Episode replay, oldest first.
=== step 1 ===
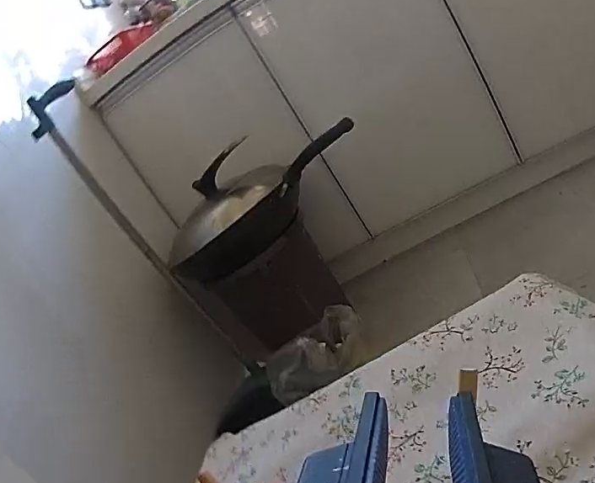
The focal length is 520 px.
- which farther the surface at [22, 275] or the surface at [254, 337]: the surface at [254, 337]
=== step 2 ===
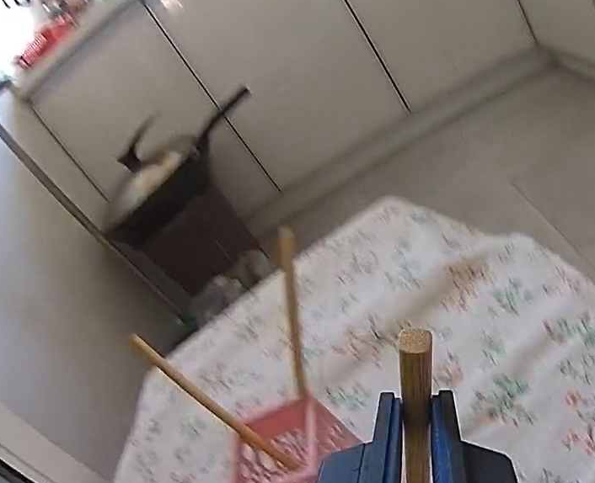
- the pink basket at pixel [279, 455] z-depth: 0.363 m
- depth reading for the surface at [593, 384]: 0.320 m
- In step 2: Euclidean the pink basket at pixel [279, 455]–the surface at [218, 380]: 0.256 m
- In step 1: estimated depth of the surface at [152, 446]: 0.829 m
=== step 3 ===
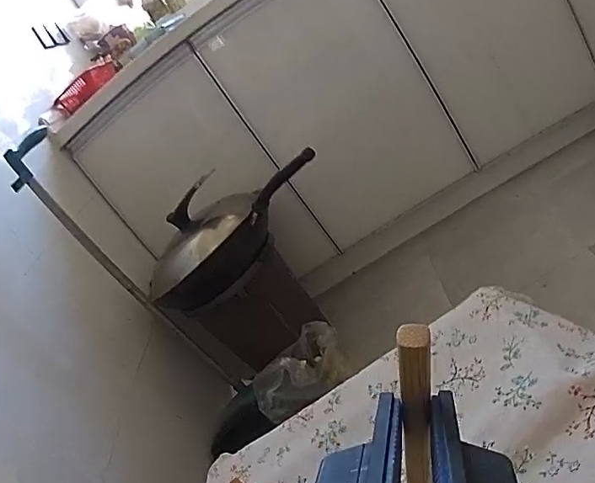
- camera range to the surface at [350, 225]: 1.289 m
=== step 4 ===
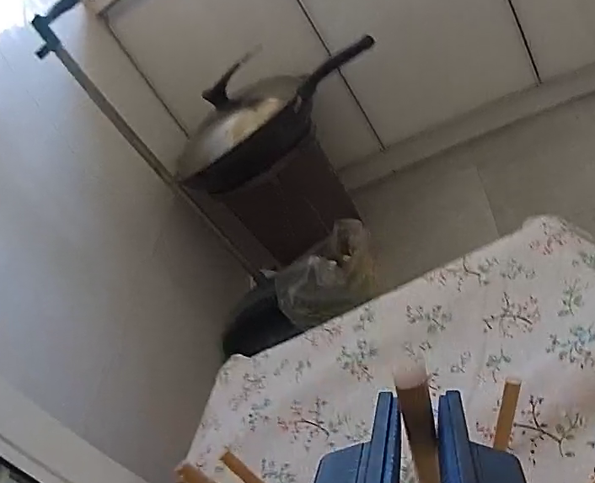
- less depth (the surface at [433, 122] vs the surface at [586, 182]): the surface at [586, 182]
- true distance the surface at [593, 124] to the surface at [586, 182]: 0.207 m
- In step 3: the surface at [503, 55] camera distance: 1.094 m
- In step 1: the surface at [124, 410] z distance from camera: 0.818 m
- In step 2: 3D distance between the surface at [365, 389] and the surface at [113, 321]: 0.809 m
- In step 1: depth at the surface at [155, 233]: 1.188 m
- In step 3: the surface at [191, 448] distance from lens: 1.003 m
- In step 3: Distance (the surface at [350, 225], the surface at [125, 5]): 1.099 m
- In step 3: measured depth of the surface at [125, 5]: 1.575 m
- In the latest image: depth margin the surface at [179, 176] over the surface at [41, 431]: 0.483 m
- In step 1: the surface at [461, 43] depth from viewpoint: 1.028 m
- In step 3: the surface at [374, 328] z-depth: 1.137 m
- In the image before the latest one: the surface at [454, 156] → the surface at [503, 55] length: 0.279 m
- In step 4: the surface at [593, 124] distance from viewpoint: 0.996 m
